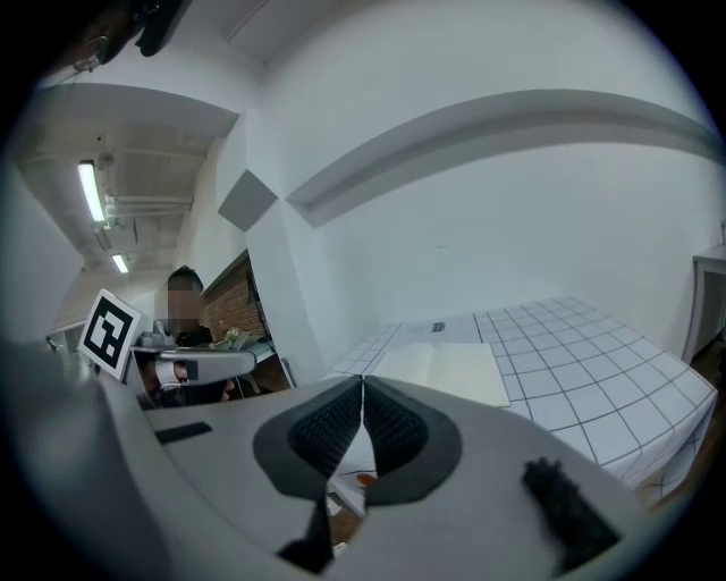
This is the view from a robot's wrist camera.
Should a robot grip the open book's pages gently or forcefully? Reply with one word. Gently
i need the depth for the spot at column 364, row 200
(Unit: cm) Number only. 71.7
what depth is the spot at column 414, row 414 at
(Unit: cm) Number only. 6.4
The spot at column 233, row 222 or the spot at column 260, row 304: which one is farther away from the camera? spot at column 260, row 304
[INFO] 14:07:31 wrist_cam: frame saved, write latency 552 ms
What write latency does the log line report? 552 ms
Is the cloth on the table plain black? No, it's white with dark grid lines.
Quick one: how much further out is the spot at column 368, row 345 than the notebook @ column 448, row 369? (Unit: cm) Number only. 26.6
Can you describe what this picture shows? A fisheye view over a gripper's dark jaws shows a table with a white checked cloth and an open, blank book on it, with a person in the background on the left.
